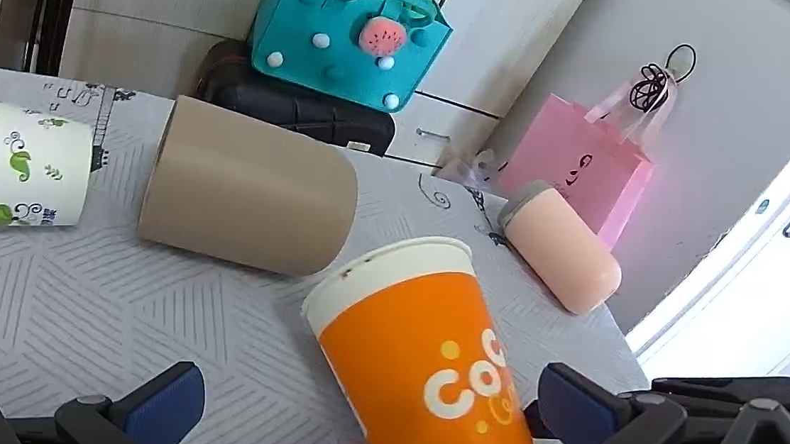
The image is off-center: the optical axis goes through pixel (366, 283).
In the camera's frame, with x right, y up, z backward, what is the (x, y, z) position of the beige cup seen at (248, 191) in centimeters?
(-5.5, 2.5, -24.2)

